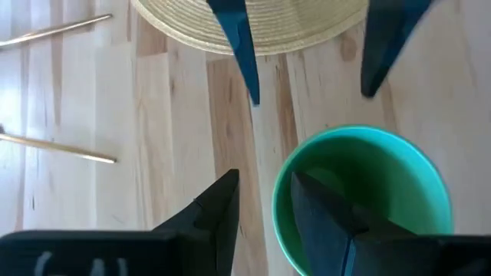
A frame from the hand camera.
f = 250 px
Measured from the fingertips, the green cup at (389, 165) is 3.3 inches away.
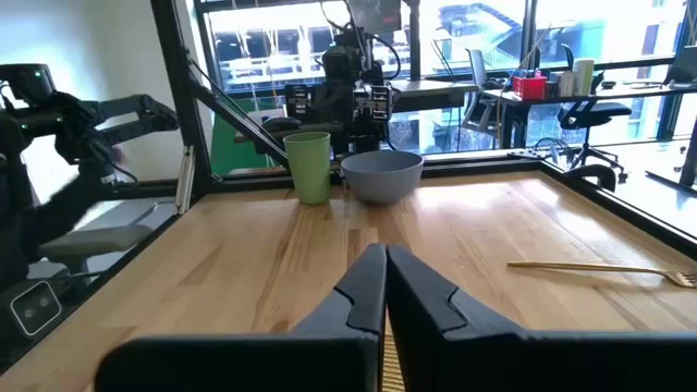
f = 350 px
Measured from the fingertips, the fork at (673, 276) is 17.3 inches away.
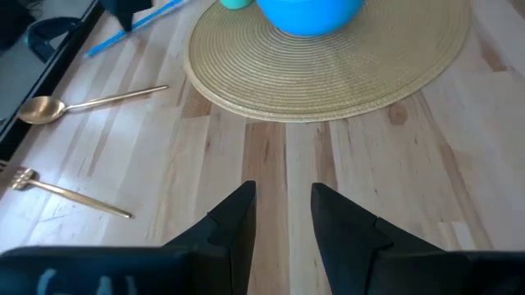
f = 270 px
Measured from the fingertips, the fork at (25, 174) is 14.6 inches away.
